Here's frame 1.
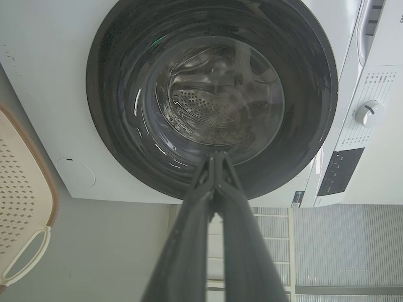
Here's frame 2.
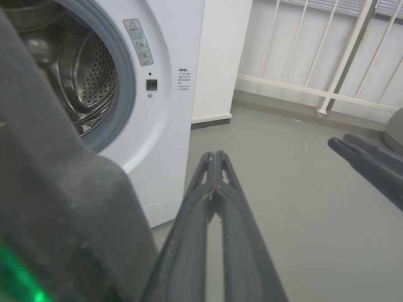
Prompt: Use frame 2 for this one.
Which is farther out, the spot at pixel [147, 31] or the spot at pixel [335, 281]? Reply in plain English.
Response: The spot at pixel [335, 281] is more distant.

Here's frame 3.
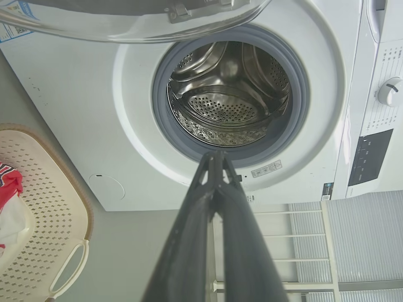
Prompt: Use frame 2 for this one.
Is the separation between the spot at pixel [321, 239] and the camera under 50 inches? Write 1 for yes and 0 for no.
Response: 1

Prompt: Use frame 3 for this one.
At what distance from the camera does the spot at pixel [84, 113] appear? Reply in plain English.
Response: Estimated at 19.7 inches.

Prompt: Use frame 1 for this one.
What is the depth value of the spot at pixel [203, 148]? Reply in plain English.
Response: 22.1 inches, roughly.

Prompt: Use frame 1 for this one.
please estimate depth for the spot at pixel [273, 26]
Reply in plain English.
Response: About 12.8 inches.

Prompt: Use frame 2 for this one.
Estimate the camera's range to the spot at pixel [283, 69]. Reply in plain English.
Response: About 59.8 inches from the camera.

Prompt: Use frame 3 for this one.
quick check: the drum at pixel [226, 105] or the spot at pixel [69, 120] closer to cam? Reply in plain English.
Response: That would be the spot at pixel [69, 120].

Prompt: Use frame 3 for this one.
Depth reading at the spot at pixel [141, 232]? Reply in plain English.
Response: The camera is 38.1 inches from the spot at pixel [141, 232].

